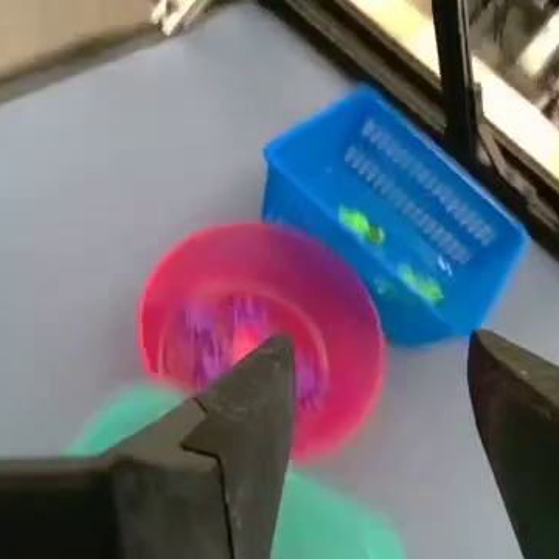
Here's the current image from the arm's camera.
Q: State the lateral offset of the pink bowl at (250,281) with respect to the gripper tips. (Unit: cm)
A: Left 5.6 cm.
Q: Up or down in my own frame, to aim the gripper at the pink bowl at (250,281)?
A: Down.
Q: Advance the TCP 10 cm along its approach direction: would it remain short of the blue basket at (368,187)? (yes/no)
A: Yes.
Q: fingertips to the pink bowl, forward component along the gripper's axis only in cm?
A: Around 17.1 cm.
